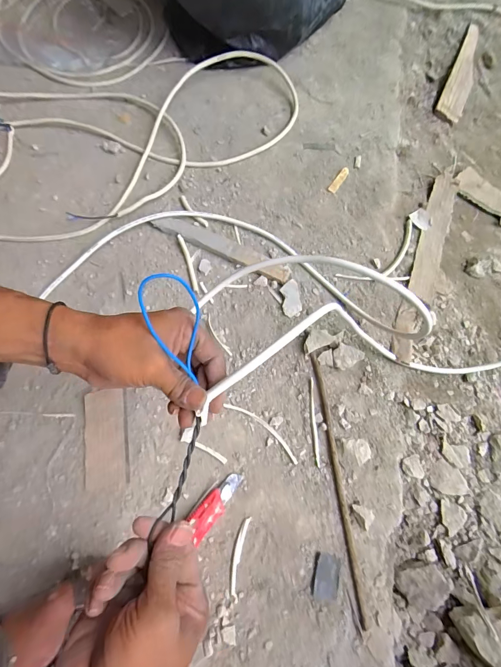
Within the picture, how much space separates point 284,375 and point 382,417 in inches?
6.16

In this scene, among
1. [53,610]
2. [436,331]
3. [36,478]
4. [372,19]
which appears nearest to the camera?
[53,610]

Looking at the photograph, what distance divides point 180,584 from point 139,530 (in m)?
0.051

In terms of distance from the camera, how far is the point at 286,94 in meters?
0.744

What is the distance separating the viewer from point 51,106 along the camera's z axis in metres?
0.719

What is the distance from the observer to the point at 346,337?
0.568m

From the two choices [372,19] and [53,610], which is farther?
[372,19]

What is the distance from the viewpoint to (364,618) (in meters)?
0.449

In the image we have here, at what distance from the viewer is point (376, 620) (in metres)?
0.455

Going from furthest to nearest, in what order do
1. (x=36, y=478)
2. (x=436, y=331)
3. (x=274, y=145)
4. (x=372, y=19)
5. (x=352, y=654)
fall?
(x=372, y=19), (x=274, y=145), (x=436, y=331), (x=36, y=478), (x=352, y=654)

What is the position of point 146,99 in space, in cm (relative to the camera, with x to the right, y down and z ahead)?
(-20.9, -47.4, 72.1)

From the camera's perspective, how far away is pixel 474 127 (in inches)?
30.08

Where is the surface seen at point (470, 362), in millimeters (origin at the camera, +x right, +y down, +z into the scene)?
(352, 47, 572)

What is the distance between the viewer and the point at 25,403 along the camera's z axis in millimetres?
532

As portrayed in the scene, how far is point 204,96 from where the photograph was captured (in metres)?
0.729

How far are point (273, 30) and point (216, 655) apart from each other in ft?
3.416

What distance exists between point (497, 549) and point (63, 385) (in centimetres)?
67.4

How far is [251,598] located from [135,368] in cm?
37.5

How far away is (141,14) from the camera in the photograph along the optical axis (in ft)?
2.669

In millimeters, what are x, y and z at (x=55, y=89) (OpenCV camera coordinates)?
(-400, -503, 735)

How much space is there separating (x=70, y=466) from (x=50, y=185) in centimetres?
50.1

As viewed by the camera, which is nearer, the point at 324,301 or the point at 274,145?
the point at 324,301

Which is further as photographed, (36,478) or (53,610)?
(36,478)
